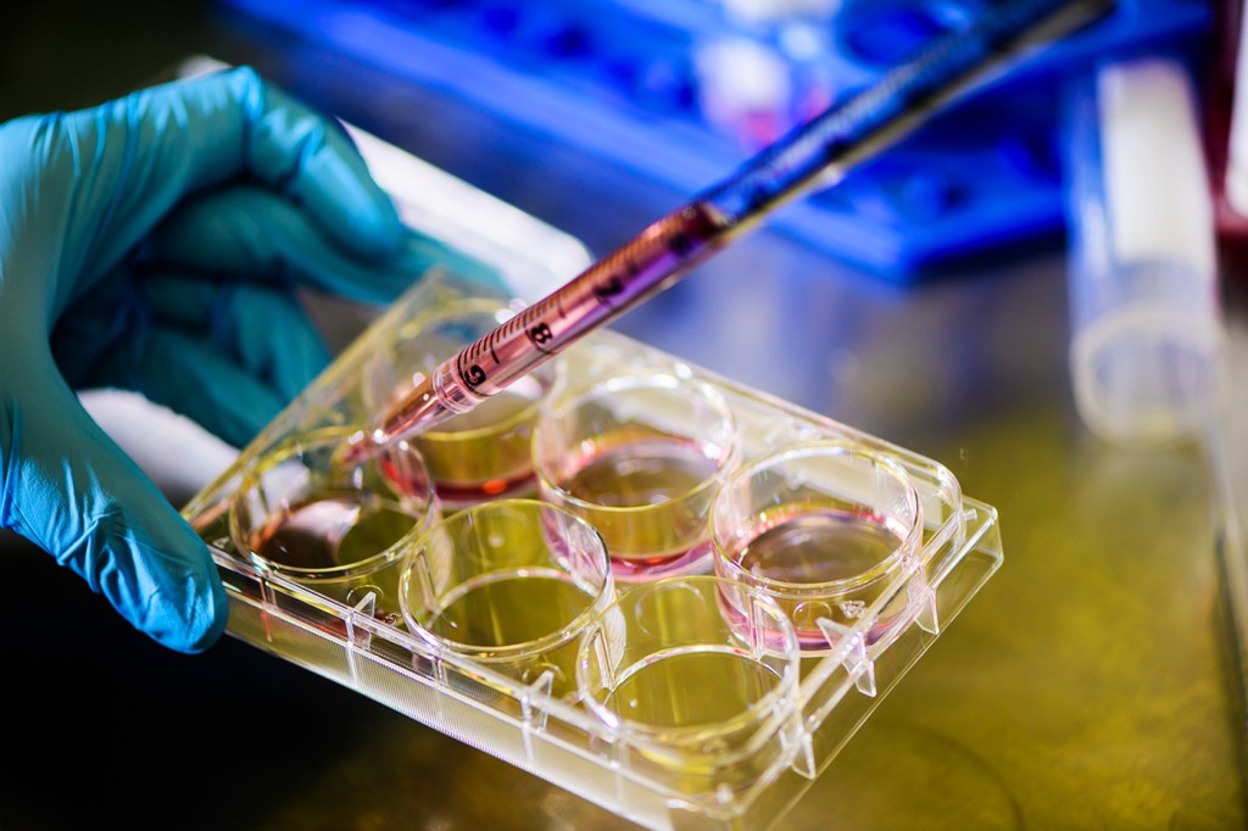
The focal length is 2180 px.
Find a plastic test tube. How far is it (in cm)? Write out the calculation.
Pixel: (1143, 256)
Opposite edges: (1132, 61), (1151, 444)
Apparent size = sqrt((1151 - 1132)^2 + (444 - 61)^2) = 383 px
Real size ≈ 8.5 cm
Depth = focal length * real size / apparent size = 2180 * 8.5 / 383 = 48.4 cm
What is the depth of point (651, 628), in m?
0.394
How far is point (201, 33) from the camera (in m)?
0.612
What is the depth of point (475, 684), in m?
0.380
